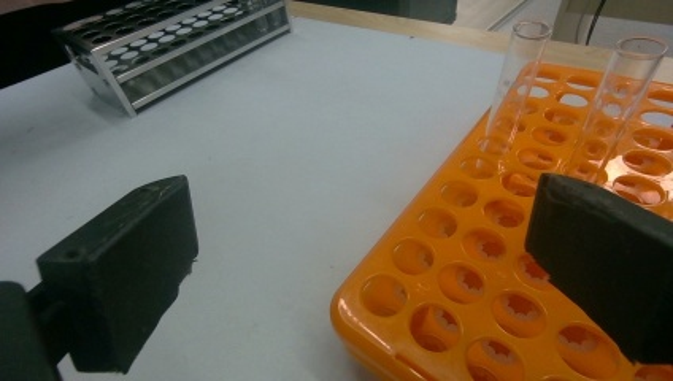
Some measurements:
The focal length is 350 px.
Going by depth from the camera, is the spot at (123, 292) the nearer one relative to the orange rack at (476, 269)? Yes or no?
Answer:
Yes
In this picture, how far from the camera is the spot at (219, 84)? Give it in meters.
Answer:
~0.389 m
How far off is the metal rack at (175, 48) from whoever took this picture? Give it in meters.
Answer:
~0.367 m
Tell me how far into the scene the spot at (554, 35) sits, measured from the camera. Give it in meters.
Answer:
~1.367 m
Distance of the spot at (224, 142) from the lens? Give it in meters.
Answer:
~0.311 m
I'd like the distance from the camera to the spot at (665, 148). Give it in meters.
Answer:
~0.186 m
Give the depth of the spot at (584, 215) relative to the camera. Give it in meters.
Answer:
~0.071 m
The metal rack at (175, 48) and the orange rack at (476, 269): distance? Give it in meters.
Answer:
~0.371 m
